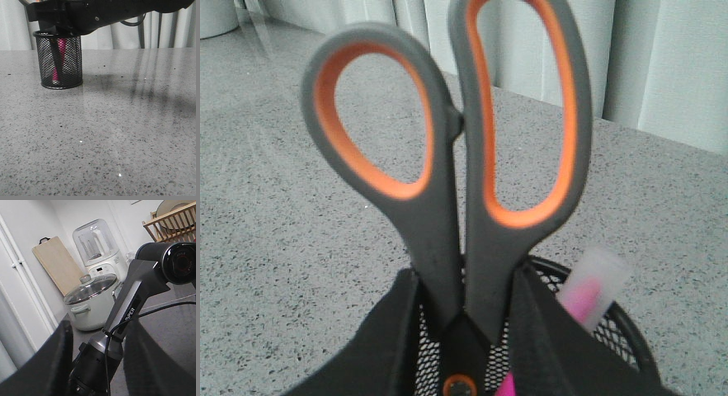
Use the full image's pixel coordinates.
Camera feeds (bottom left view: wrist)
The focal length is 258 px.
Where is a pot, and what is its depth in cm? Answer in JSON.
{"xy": [91, 302], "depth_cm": 90.6}
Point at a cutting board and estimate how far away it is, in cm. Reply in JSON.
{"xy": [57, 262], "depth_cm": 128.1}
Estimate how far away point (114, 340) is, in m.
0.38
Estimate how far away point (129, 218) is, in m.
1.37
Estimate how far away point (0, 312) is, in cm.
91.3
